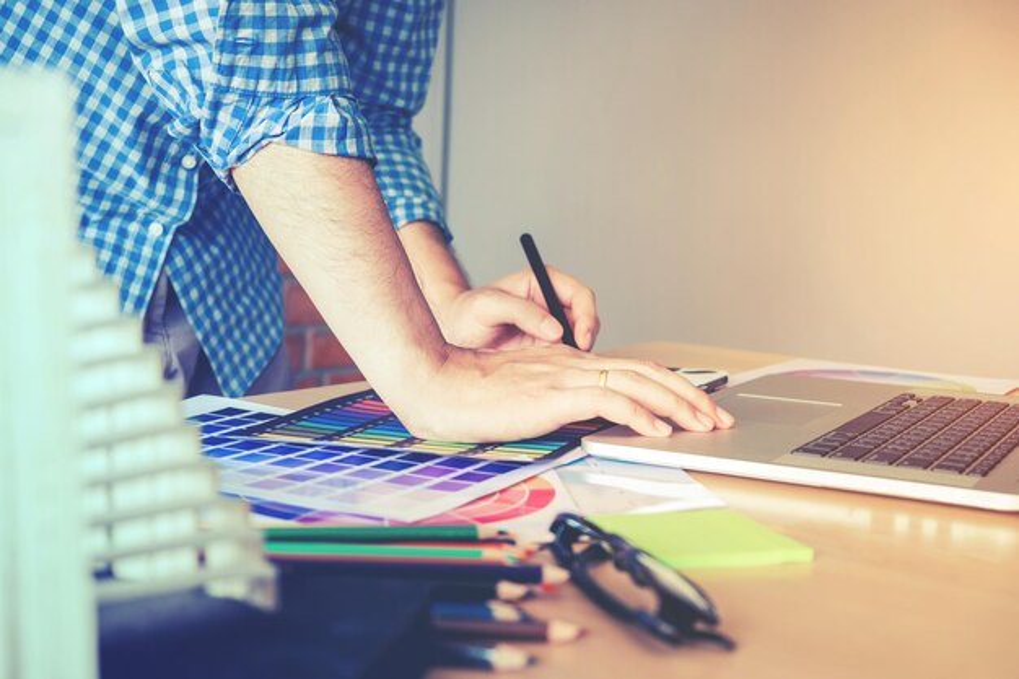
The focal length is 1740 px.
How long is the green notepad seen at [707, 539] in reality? My estimate is 11.2 centimeters.
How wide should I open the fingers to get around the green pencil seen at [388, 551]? Approximately 0.6 centimeters.
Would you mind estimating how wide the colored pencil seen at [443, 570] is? My estimate is 0.7 centimeters.
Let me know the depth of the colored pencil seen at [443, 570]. About 75.1 centimeters.
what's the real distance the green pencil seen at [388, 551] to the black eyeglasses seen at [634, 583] Estimated: 11.0 centimeters.
